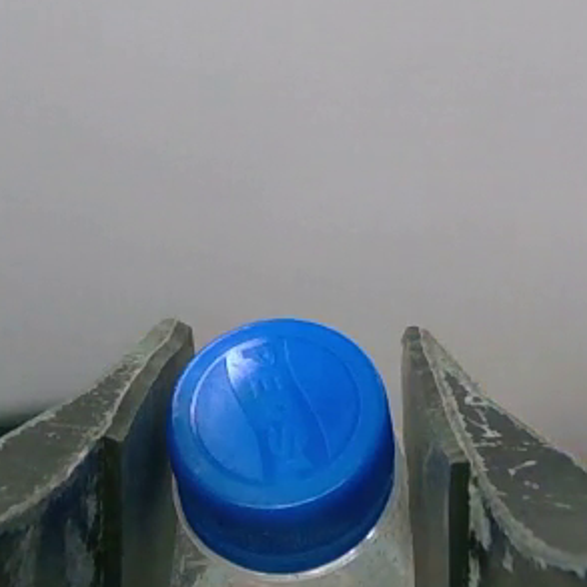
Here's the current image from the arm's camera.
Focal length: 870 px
Is the blue cap at (281, 439) narrow enough for the robot's fingers, which open to 40 mm? (yes/no) -> yes
The blue-labelled plastic bottle at (263, 389) needs to end up where the blue cap at (281, 439) is; how far left/right, up/down and forward/back should it go by the camera's axes? No need to be exact. -> right by 3 mm, then down by 6 mm, then back by 5 mm
